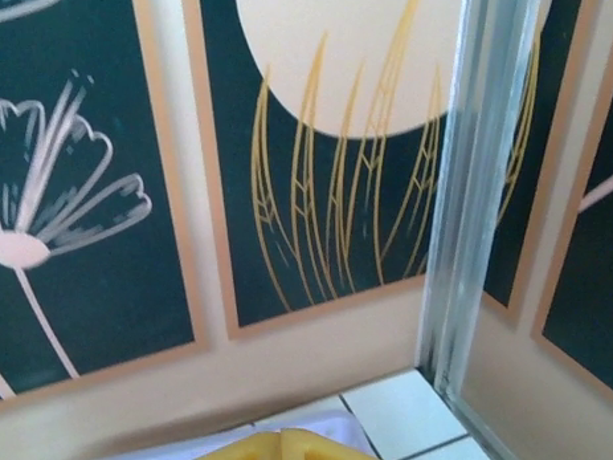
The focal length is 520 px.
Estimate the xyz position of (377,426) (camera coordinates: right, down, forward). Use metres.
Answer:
(0.072, 0.199, 0.523)

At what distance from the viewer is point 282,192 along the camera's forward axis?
0.438 metres

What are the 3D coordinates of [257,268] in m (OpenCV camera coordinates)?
(-0.044, 0.034, 0.464)

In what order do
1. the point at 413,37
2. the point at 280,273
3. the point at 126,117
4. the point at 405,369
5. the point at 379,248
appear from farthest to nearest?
the point at 405,369 → the point at 379,248 → the point at 280,273 → the point at 413,37 → the point at 126,117

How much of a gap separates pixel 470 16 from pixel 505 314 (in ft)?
0.898

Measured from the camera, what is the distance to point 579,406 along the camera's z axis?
45.6 cm

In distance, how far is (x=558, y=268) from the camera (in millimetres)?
451

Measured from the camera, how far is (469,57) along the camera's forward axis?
44.7cm

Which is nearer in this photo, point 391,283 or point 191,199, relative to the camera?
point 191,199

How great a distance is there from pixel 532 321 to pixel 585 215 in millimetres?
119

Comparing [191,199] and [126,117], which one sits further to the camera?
[191,199]

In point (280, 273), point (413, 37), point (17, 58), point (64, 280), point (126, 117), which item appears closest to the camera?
point (17, 58)

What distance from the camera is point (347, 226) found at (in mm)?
484

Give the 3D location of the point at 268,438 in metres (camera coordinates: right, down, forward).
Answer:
(-0.006, 0.034, 0.084)

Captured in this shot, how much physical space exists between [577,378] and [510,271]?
0.356 feet

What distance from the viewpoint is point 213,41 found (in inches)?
14.16

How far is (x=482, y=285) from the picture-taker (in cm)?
54.0

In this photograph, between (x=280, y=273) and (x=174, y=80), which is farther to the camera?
(x=280, y=273)

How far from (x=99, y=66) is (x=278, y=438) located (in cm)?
31.5

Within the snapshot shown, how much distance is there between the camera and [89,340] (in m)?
0.421

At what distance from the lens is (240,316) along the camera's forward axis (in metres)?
0.479

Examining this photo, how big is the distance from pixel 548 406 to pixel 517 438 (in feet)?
0.194

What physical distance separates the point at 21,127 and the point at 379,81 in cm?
26.6
